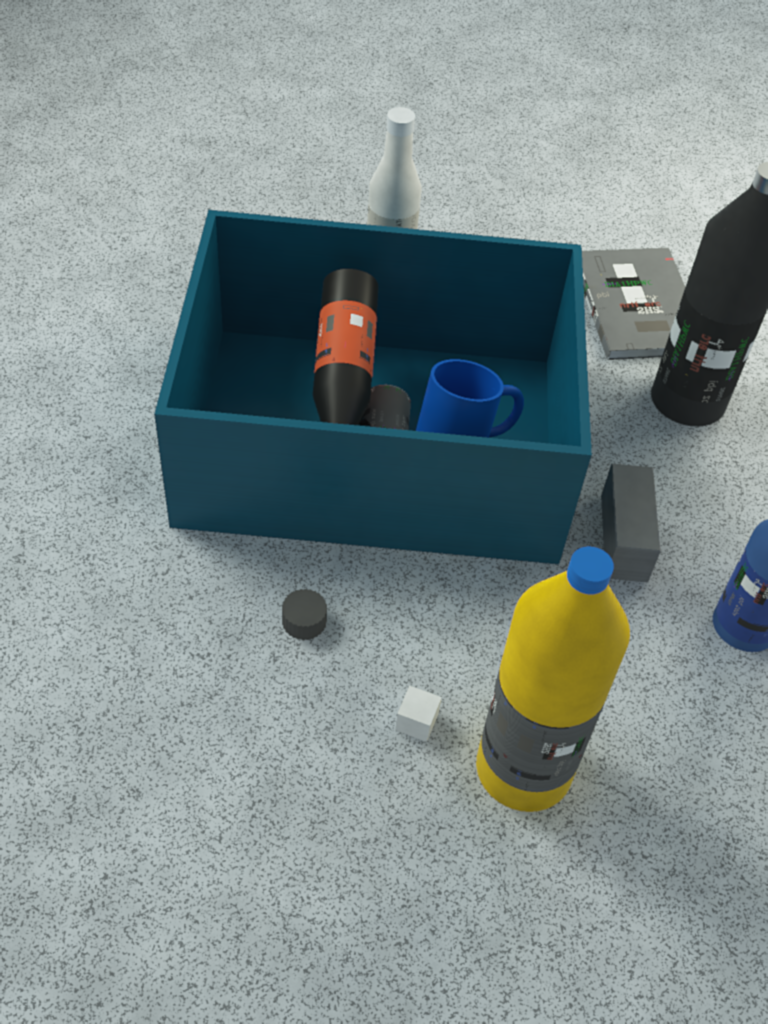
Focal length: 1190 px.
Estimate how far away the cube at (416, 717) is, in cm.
108.4
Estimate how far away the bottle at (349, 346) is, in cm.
123.2
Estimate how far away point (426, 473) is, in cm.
112.2
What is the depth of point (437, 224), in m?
1.549
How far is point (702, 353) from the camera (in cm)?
126.8
